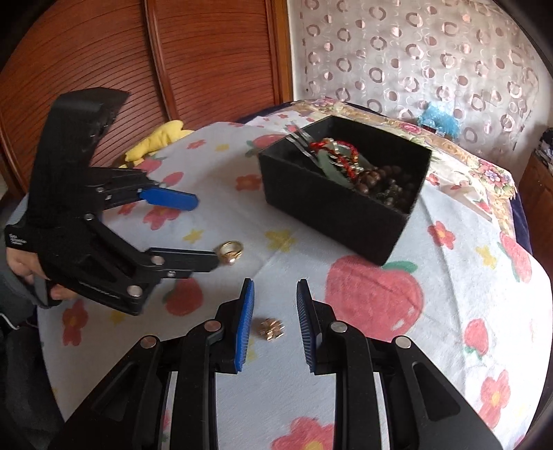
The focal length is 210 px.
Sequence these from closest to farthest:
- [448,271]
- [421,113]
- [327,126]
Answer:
[448,271] → [327,126] → [421,113]

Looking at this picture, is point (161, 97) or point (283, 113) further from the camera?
point (283, 113)

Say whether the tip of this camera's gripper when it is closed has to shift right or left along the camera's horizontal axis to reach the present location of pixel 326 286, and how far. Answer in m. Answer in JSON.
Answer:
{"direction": "right", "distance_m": 0.035}

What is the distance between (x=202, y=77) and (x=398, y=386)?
1.075 m

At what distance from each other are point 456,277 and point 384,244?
87mm

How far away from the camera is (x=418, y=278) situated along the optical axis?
0.458 feet

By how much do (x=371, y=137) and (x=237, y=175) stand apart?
163 mm

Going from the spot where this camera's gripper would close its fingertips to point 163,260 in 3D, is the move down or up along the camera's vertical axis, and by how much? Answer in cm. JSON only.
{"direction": "up", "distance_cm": 2.0}

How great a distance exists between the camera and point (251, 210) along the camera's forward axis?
0.673ft

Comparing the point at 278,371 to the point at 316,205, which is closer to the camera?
the point at 278,371

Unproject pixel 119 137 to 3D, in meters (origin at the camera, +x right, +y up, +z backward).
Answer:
(-0.614, 0.375, -0.609)

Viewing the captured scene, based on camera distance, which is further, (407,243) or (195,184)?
(195,184)

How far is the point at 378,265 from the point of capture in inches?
5.96

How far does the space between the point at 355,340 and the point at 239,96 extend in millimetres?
1177

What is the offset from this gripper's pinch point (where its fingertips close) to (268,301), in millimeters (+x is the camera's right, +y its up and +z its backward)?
(-6, -11, -15)

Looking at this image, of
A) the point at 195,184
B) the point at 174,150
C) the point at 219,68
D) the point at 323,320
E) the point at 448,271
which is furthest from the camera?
the point at 219,68

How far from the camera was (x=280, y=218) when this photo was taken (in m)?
0.195

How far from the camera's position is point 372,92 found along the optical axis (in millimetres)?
1474

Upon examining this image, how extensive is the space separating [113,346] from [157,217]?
147mm

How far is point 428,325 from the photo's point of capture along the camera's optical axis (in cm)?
11.4

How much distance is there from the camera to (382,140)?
0.636 ft

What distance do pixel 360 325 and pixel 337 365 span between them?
7.1 centimetres

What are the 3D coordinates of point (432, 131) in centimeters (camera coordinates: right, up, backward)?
(123.9, 80.6, -120.1)

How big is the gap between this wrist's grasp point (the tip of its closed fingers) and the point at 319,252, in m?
0.055

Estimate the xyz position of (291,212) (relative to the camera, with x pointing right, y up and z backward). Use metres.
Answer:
(0.014, 0.018, -0.190)

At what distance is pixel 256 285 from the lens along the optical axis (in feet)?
0.502

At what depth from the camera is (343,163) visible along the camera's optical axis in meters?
0.165
